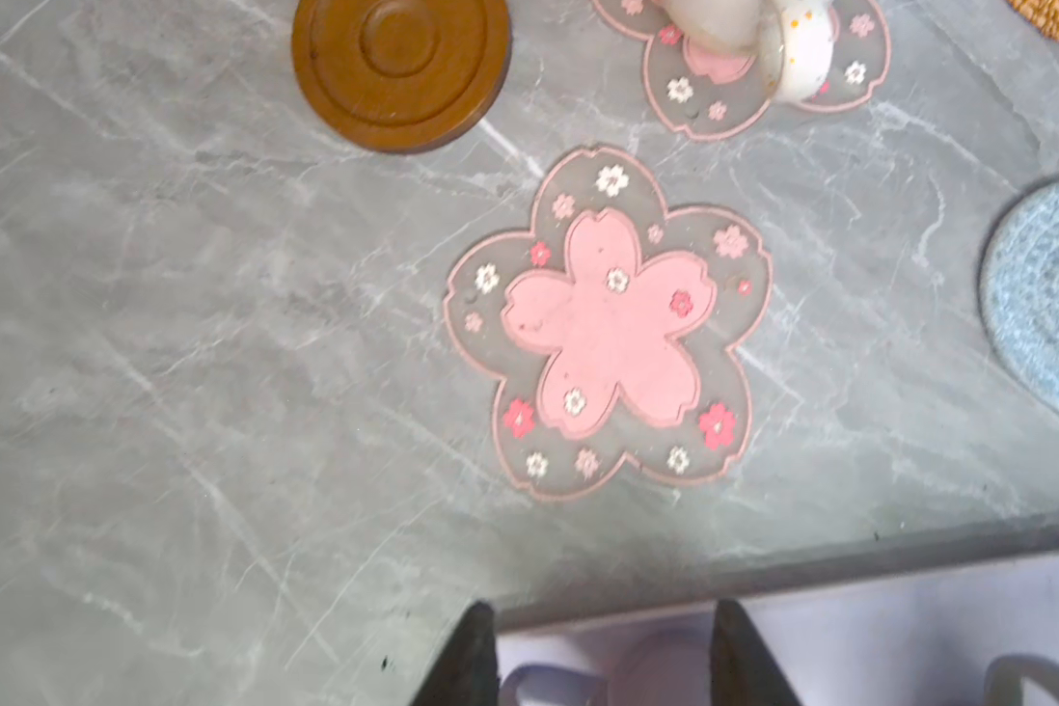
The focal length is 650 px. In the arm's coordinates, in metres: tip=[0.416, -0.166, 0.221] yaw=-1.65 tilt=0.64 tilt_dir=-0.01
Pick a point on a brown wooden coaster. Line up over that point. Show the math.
Brown wooden coaster: pixel (401, 38)
Going straight down, the gripper lands at: (619, 473)
Gap right in the picture ≈ -0.107 m
Gap up in the picture ≈ 0.198 m
Picture right, in the arm's axes = (cos(yaw), sin(yaw)) = (cos(-1.65), sin(-1.65)) = (-0.079, -0.997)
Picture up, in the arm's axes = (-sin(yaw), cos(yaw)) = (0.997, -0.079)
Move = gap right × picture right + gap up × picture up = -0.107 × (-0.079, -0.997) + 0.198 × (0.997, -0.079) = (0.206, 0.091) m
New position = tip + move = (0.416, -0.166) + (0.206, 0.091) = (0.622, -0.075) m
Length of the move = √(0.206² + 0.091²) = 0.225 m
Already lined up (within 0.02 m)? 0.225 ≥ 0.02, so no
